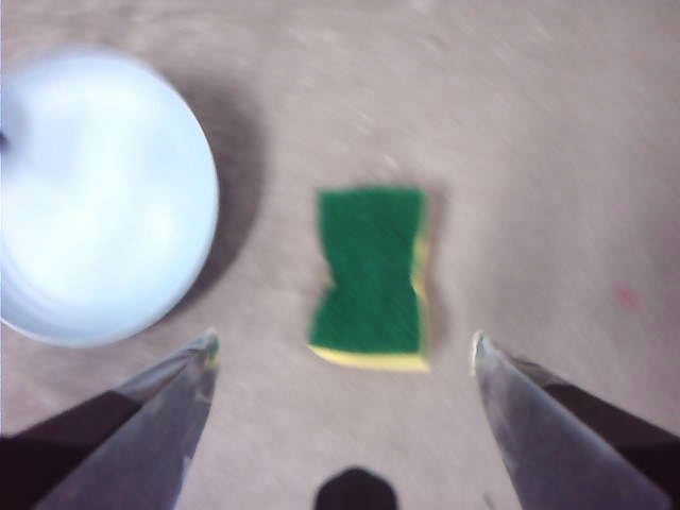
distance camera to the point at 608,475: 78 mm
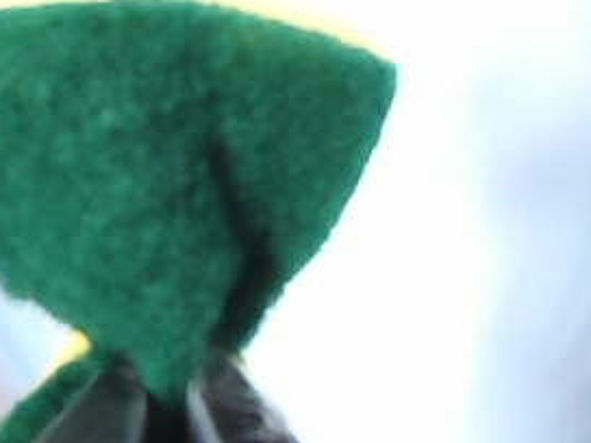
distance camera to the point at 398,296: 300 mm
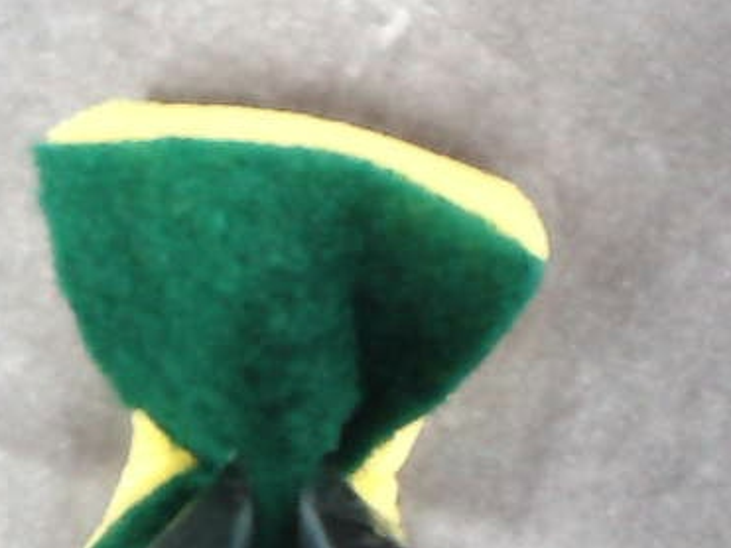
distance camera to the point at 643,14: 136 mm
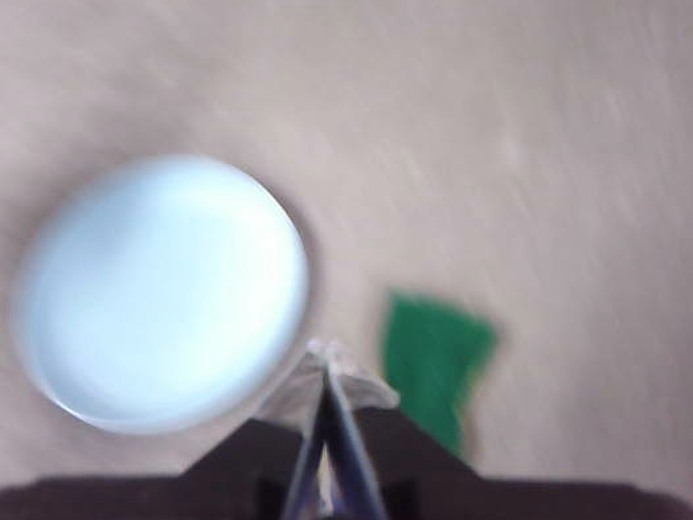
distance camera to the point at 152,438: 381 mm
